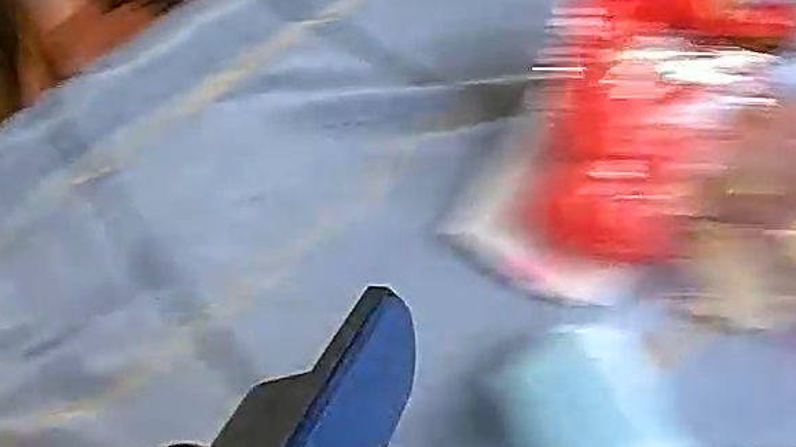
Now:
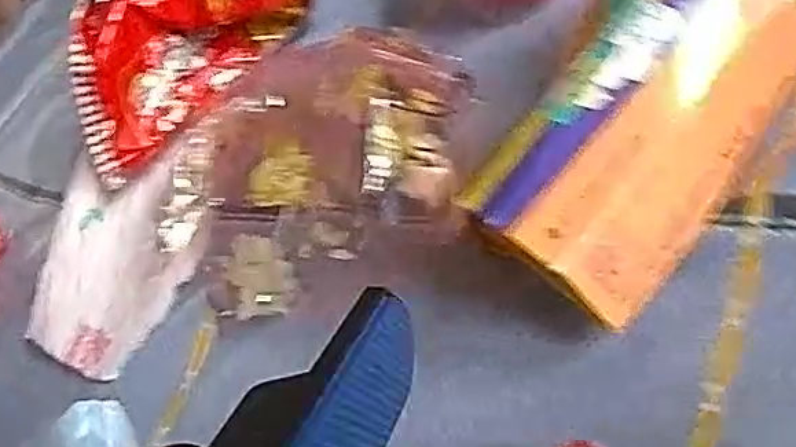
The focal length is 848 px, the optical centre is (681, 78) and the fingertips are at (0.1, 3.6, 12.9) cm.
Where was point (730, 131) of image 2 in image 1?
out of view
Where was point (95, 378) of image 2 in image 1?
[546, 295]
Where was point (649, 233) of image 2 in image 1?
out of view
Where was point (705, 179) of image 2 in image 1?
out of view
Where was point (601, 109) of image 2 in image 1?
out of view
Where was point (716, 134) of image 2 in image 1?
out of view
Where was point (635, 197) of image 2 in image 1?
out of view
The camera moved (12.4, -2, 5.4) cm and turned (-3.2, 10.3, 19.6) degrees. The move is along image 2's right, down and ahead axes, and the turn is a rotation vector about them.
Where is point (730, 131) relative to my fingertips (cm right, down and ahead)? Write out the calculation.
In image 1: out of view, so can't triangulate
Estimated depth: about 20.6 cm
Right of the camera = (x - centre x) * depth / focal length = (730 - 681) * 20.6 / 848 = 1.2 cm
Down from the camera = (y - centre y) * depth / focal length = (131 - 78) * 20.6 / 848 = 1.3 cm
Offset = (right, down, depth) - fingertips = (1.2, 1.3, 20.6) - (0.1, 3.6, 12.9) = (1.1, -2.3, 7.7) cm
Would the fingertips close on that exact spot? no
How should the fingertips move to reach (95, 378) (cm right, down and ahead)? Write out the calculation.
In image 1: (546, 295)
Lens distortion: too large to triangulate
Estimated depth: about 21.4 cm
Right of the camera: about -19.1 cm
Down from the camera: about 9.8 cm
Offset = (right, down, depth) - fingertips = (-19.1, 9.8, 21.4) - (0.1, 3.6, 12.9) = (-19.2, 6.2, 8.5) cm
Would the fingertips close on that exact spot? no
